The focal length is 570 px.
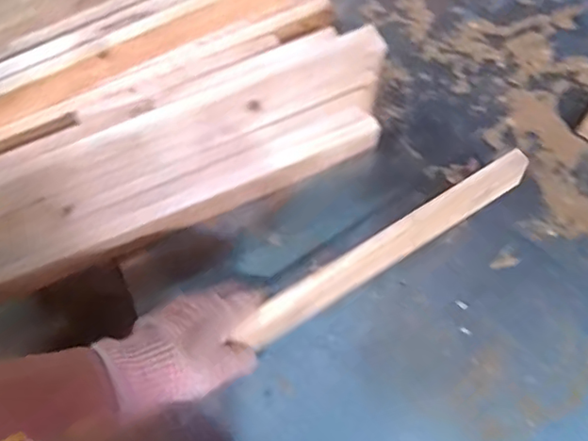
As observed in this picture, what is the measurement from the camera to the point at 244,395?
59.3 cm

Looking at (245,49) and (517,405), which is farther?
(245,49)

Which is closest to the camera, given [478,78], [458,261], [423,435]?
[423,435]

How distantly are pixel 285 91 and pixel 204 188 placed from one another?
14.9 cm

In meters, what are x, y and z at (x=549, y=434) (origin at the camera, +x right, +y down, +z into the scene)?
(0.255, 0.214, 0.572)

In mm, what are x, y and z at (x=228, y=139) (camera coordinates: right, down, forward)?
(-74, -91, 645)

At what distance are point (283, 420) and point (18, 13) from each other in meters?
0.54

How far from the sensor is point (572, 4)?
2.497 ft

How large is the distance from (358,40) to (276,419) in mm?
441

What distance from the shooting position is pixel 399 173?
0.68 meters

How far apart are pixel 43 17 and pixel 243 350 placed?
1.469 ft

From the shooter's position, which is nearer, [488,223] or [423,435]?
[423,435]

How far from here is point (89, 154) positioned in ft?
2.13

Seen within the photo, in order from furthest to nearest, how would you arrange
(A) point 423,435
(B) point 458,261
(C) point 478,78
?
(C) point 478,78 > (B) point 458,261 > (A) point 423,435

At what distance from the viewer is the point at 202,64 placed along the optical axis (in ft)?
2.24

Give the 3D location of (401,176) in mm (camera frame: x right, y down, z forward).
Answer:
(127, -52, 676)

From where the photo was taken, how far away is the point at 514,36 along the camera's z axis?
29.37 inches

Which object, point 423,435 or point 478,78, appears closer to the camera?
point 423,435

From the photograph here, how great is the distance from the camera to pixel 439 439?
57.5 cm

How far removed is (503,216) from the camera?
65.2 cm

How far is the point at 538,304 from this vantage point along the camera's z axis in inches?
24.37

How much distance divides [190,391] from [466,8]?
60.0cm

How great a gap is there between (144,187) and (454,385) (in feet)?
1.28
